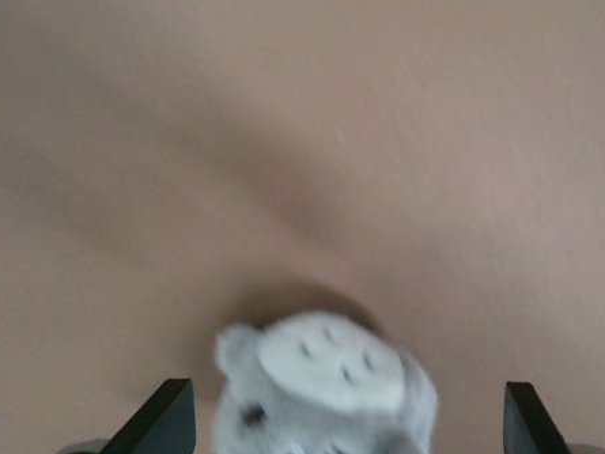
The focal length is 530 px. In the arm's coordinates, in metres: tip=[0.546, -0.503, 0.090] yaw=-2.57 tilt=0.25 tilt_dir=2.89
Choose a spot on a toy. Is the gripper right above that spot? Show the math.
Toy: at (317, 424)
Where the gripper would land: (335, 335)
Error right in the image ≈ -0.010 m
Error up in the image ≈ -0.023 m
Image right, in the arm's axes = (cos(yaw), sin(yaw)) = (cos(-2.57), sin(-2.57)) = (-0.841, -0.541)
Image up, in the arm's axes = (-sin(yaw), cos(yaw)) = (0.541, -0.841)
Move = error right * image right + error up * image up = -0.010 * (-0.841, -0.541) + (-0.023) * (0.541, -0.841) = (-0.004, 0.025) m
New position = tip + move = (0.546, -0.503) + (-0.004, 0.025) = (0.542, -0.478) m
Length of the move = sqrt((-0.004)^2 + 0.025^2) = 0.025 m
Lined up (within 0.02 m)? 0.025 >= 0.02, so no
